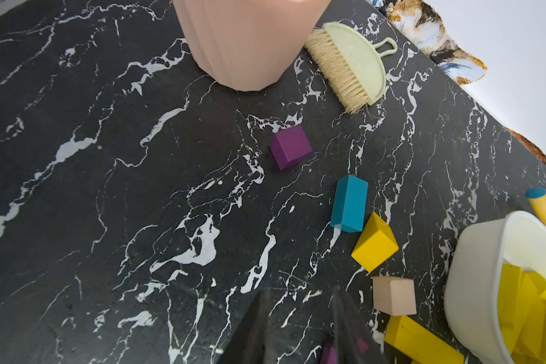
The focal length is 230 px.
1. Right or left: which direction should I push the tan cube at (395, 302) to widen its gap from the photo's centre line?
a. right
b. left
a.
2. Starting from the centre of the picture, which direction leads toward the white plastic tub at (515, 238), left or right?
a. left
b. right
b.
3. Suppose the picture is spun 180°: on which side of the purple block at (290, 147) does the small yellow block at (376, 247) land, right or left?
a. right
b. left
b.
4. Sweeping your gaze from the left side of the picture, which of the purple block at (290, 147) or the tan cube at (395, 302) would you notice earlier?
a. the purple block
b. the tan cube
a.
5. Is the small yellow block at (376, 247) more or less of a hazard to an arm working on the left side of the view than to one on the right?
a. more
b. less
b.
